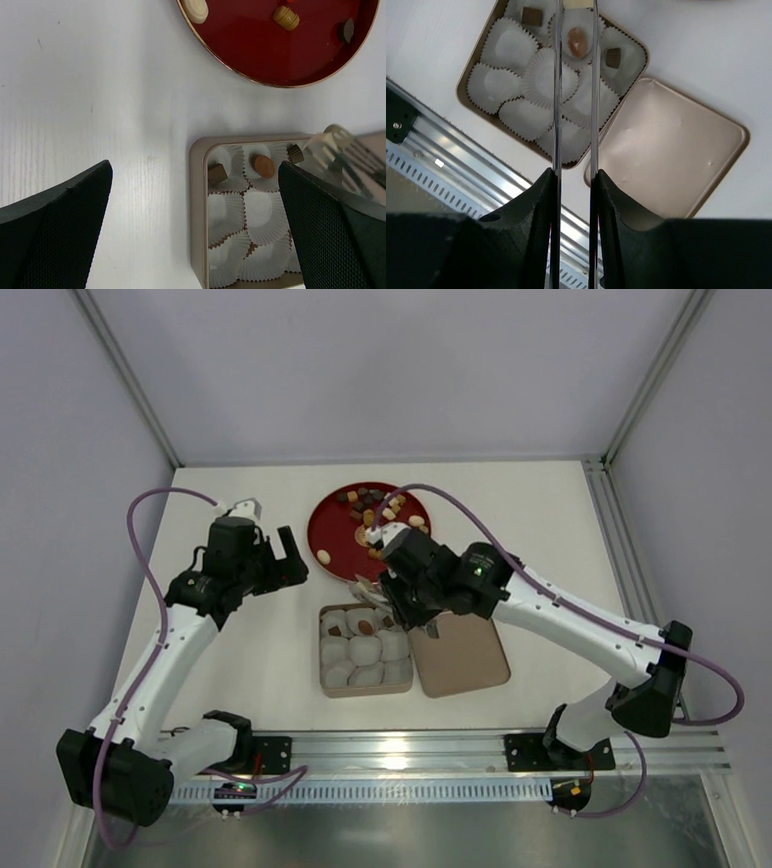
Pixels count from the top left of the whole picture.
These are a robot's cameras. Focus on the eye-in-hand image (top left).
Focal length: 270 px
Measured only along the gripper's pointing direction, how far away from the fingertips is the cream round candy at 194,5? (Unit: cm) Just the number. 22.4
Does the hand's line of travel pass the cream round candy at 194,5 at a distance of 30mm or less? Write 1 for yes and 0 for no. 1
